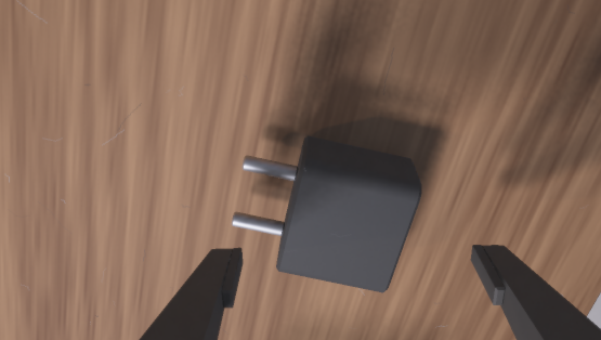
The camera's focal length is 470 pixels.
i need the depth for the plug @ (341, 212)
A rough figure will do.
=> 13 centimeters.
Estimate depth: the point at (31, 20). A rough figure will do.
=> 13 centimeters.
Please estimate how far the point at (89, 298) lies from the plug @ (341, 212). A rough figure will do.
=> 10 centimeters.
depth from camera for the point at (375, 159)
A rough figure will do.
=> 13 centimeters.
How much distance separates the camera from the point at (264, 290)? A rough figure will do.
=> 17 centimeters.
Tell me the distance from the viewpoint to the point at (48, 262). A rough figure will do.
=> 17 centimeters.
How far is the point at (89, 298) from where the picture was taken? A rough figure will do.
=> 17 centimeters.
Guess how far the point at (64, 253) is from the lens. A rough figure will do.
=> 17 centimeters.
